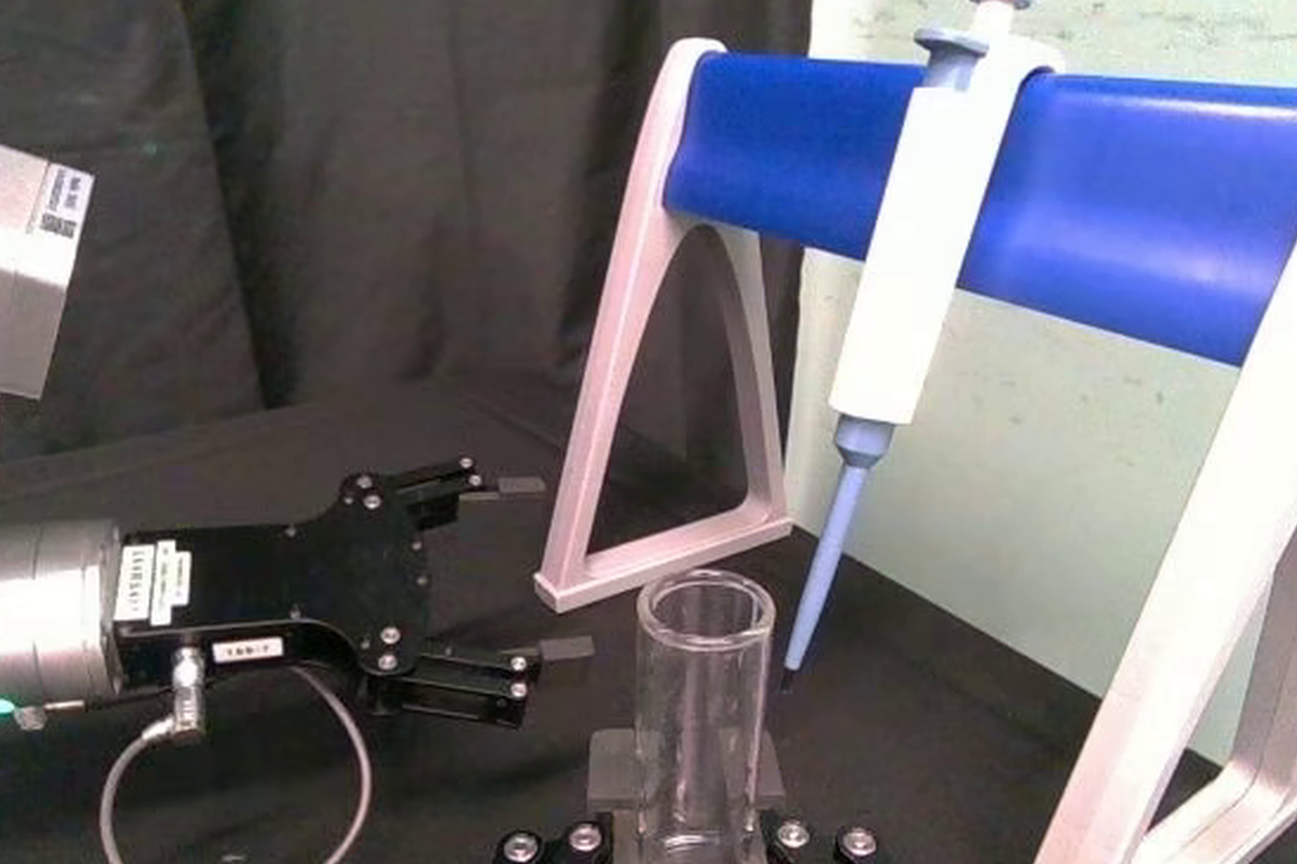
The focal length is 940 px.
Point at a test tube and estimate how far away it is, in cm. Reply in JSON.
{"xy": [701, 619], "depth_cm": 13.9}
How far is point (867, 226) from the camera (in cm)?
33.4
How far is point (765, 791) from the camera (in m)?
0.142
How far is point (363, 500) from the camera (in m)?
0.336
